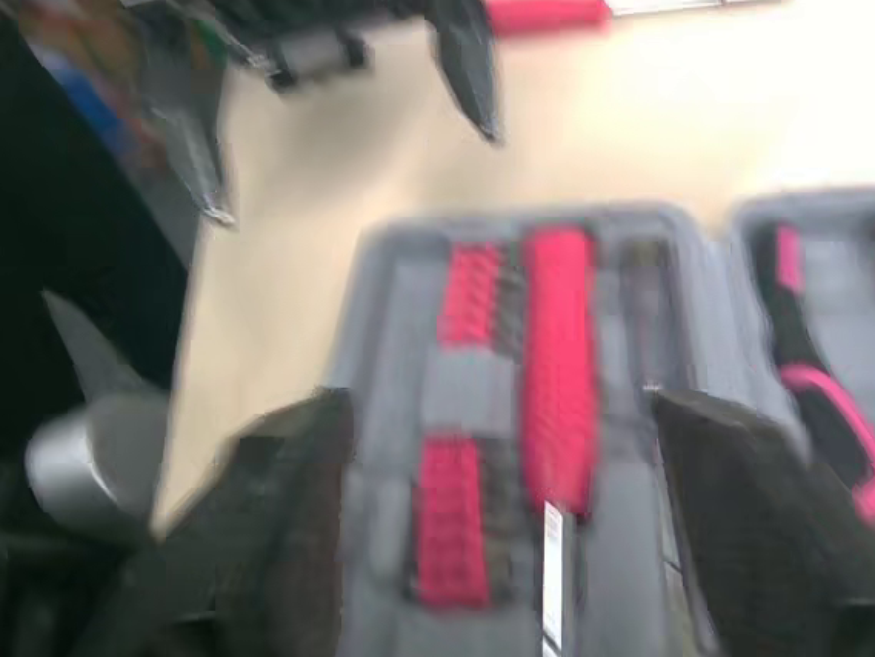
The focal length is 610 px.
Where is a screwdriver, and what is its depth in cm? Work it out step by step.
Location: (558, 374)
Endpoints: (525, 468), (594, 468)
Apparent size = 594 - 525 = 69 px
True size ≈ 2.0 cm
Depth = focal length · true size / apparent size = 610 · 2.0 / 69 = 17.7 cm
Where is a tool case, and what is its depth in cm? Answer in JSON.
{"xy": [678, 316], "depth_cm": 19.0}
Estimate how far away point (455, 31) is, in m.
0.19
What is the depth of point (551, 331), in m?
0.19
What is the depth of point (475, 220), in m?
0.23
